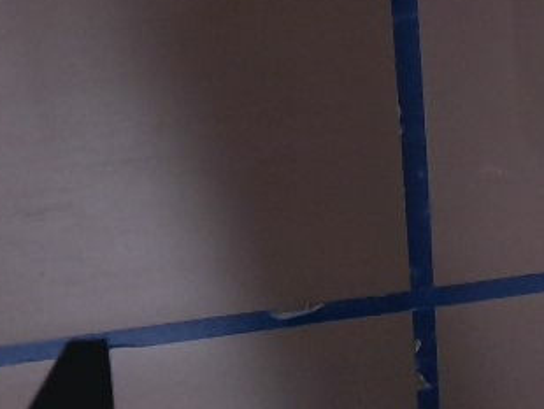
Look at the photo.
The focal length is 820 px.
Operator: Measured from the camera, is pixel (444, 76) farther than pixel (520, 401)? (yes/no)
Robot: No.
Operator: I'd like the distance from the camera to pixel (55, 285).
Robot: 331 millimetres.
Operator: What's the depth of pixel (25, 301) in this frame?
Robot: 333 millimetres.
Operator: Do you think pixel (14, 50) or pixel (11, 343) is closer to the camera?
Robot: Pixel (14, 50).
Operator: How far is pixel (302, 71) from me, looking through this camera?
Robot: 300 millimetres.
